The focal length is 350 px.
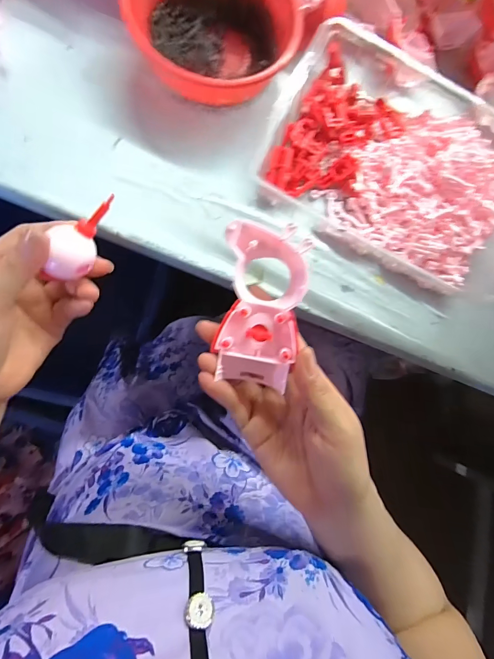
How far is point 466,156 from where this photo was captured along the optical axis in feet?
0.878

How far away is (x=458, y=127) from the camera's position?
28.2 cm

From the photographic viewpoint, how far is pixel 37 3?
0.285m

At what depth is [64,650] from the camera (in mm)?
199

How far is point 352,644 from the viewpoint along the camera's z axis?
0.221 m

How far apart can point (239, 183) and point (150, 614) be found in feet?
0.979

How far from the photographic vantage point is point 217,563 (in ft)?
0.825

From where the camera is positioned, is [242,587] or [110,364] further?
[110,364]

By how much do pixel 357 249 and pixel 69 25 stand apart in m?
0.314

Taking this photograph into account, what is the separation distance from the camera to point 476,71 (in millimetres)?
314

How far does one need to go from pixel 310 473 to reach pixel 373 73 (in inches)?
14.75

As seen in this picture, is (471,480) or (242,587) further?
(471,480)

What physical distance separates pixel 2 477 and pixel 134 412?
27.07 inches

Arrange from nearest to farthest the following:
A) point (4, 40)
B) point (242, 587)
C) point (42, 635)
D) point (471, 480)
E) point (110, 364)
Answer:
point (42, 635) < point (242, 587) < point (4, 40) < point (110, 364) < point (471, 480)

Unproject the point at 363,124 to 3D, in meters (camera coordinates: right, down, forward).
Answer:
(0.105, -0.184, 0.291)

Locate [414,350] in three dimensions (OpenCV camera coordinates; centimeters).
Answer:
(14.7, 1.8, 29.9)

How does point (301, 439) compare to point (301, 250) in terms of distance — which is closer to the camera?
point (301, 250)

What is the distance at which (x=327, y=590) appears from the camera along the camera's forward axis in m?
0.246

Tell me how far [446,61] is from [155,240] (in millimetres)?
365

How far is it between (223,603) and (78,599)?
0.085 meters

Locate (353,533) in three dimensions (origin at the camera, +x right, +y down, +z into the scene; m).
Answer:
(0.076, 0.141, 0.253)

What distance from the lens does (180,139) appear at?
0.288m

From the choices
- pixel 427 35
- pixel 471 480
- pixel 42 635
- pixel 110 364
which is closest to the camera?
pixel 42 635
